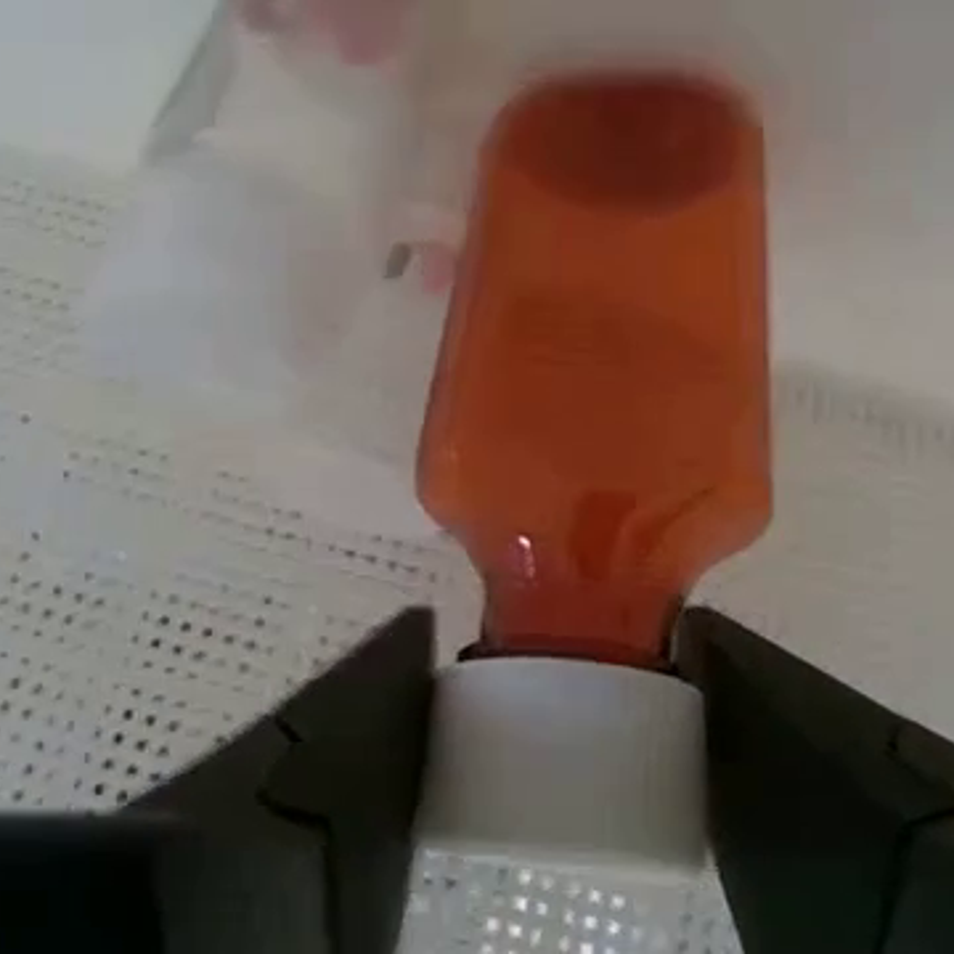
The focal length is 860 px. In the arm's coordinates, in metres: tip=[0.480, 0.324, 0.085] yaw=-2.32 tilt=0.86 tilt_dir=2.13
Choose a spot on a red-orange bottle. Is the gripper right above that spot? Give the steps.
Red-orange bottle: at (600, 345)
Where the gripper would land: (667, 210)
Offset right in the picture ≈ -0.004 m
Offset up in the picture ≈ 0.025 m (as if seen from straight overhead; perspective puts the point's pixel below the landing spot)
Picture right, in the arm's axes = (cos(yaw), sin(yaw)) = (cos(-2.32), sin(-2.32)) = (-0.681, -0.732)
Picture up, in the arm's axes = (-sin(yaw), cos(yaw)) = (0.732, -0.681)
Move = offset right * picture right + offset up * picture up = -0.004 * (-0.681, -0.732) + 0.025 * (0.732, -0.681) = (0.021, -0.014) m
Target = tip + move = (0.480, 0.324) + (0.021, -0.014) = (0.501, 0.310) m
Length of the move = sqrt(0.021^2 + (-0.014)^2) = 0.025 m
Lined up (within 0.02 m)? 0.025 >= 0.02, so no
